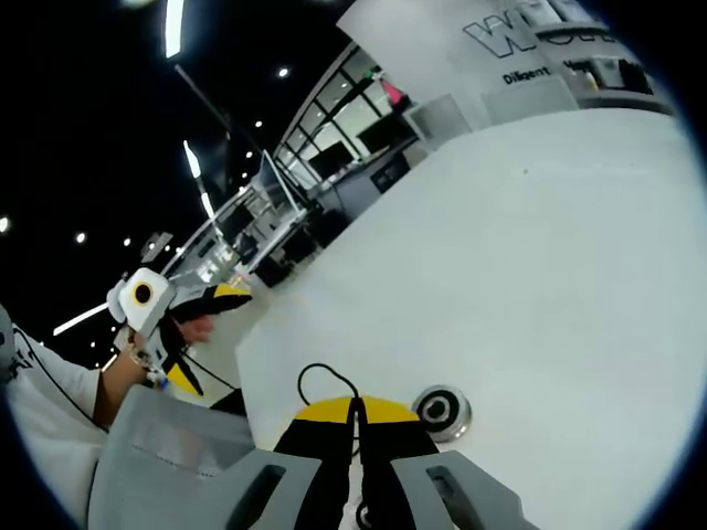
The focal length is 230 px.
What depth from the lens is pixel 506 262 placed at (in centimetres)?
21.1

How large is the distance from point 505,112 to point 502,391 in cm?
118.7

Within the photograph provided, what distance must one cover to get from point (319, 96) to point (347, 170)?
6.956ft

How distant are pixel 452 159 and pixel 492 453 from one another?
2.430 feet

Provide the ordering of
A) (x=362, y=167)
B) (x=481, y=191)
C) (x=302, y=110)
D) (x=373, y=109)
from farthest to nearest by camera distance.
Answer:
(x=302, y=110)
(x=373, y=109)
(x=362, y=167)
(x=481, y=191)

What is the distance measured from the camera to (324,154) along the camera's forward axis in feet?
7.94

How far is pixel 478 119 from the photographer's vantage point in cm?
144.8

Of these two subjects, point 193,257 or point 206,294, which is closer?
point 206,294

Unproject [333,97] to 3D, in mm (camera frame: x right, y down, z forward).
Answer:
(-389, -3104, 3011)

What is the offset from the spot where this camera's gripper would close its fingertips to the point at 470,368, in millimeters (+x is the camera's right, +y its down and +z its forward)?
(86, 6, 34)

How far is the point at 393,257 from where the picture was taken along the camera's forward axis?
36.9 cm

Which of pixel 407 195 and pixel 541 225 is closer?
pixel 541 225

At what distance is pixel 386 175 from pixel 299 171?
11.726 feet

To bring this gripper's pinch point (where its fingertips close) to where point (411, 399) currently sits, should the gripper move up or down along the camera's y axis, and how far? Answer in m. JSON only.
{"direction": "down", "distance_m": 0.034}

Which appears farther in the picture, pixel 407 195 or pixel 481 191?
pixel 407 195

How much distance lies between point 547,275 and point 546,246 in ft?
0.14

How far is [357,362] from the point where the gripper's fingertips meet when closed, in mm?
121

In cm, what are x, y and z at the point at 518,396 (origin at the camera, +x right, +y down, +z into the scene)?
(11.0, 7.8, 11.6)

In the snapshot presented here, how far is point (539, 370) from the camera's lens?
0.12 metres

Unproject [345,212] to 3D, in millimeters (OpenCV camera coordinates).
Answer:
(-122, -772, 2507)

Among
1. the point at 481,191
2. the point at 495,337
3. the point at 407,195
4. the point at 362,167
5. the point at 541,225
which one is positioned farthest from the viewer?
the point at 362,167

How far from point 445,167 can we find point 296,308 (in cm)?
55.8

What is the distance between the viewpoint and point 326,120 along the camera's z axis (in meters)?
3.51

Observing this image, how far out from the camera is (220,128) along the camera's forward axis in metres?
0.42

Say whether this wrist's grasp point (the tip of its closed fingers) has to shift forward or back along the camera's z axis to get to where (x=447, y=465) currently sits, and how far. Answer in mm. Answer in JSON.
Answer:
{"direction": "back", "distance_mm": 79}

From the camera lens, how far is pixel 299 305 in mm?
464

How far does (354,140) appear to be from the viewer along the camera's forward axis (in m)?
3.58
